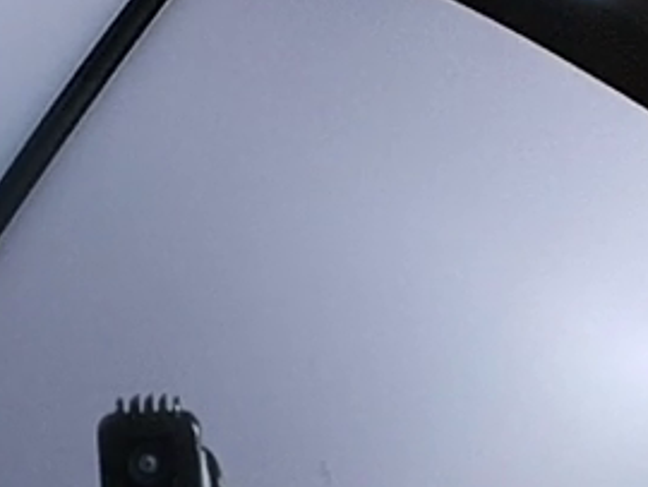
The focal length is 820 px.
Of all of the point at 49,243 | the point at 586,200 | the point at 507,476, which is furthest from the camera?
the point at 49,243

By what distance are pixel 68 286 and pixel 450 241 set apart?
17.58 inches

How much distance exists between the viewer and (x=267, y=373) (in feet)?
2.922

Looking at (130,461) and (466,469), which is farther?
(466,469)

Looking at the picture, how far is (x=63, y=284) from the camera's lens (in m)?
0.947

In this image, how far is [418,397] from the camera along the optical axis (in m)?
0.865

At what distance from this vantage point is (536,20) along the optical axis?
3035mm

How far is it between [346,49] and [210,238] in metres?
0.280

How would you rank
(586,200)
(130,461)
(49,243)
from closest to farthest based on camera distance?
(130,461) → (586,200) → (49,243)

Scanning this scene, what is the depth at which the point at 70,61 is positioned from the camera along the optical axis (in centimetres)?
97.2

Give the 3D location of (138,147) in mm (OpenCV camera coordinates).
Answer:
(-222, -119, 979)

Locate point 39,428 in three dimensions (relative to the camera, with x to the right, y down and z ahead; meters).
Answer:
(-0.331, 0.214, 0.904)

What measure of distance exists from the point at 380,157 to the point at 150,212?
0.276m

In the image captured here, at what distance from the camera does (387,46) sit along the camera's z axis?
96.8cm

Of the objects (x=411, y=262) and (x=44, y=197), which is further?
(x=44, y=197)

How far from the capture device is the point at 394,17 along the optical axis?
0.977 meters

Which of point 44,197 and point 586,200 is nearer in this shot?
point 586,200

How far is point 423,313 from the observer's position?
886 millimetres

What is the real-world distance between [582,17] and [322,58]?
7.136ft

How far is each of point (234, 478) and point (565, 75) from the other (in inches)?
23.44

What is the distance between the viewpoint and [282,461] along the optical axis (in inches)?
34.05

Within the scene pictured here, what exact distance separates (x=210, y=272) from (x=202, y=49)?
0.286 meters

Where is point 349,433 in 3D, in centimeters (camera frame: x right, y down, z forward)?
(2.9, 20.1, 86.4)
